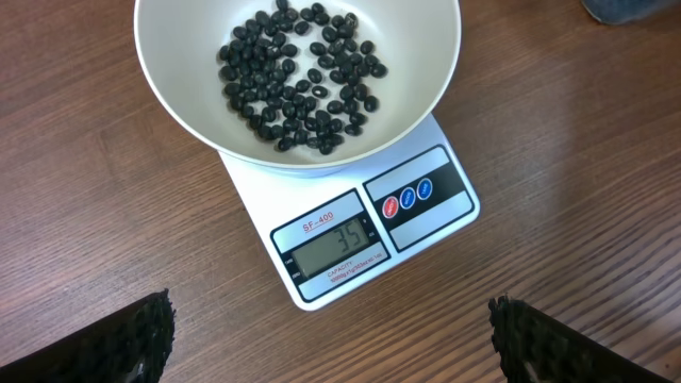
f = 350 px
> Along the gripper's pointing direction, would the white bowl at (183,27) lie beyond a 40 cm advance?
no
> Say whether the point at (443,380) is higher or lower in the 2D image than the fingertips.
lower
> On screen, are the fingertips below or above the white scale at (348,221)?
below
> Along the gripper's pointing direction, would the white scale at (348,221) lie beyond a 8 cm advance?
yes
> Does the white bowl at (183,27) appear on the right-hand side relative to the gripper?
no
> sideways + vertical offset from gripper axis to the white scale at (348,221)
right by 0.5 cm, down by 5.3 cm
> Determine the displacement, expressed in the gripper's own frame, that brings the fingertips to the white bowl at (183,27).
left by 9.4 cm, up by 7.1 cm, forward by 15.6 cm
